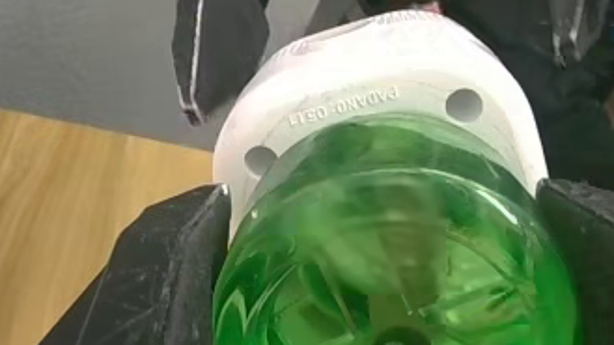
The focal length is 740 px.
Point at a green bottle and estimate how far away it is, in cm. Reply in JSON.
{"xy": [398, 323], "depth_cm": 8.2}
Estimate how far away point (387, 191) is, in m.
0.080
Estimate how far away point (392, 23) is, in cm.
11.9
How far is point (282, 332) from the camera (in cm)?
8.4
